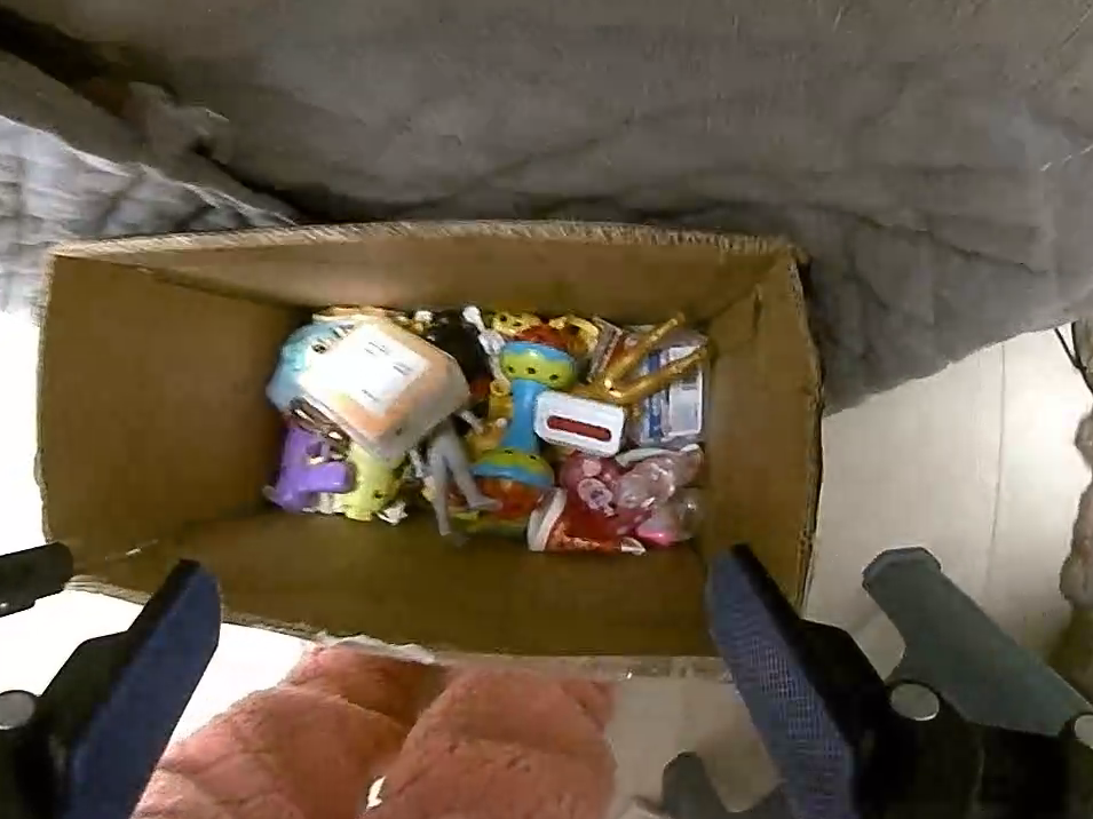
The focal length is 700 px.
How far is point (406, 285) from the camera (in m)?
0.45
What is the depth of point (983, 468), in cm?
56.5
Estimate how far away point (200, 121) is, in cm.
19.7
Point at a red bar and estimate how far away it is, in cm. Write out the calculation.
Location: (579, 428)
Edge pixels: (546, 420), (614, 435)
Apparent size = √((614 - 546)² + (435 - 420)²) = 70 px
Real size ≈ 5.2 cm
Distance from the camera = focal length × real size / apparent size = 700 × 5.2 / 70 = 52.0 cm
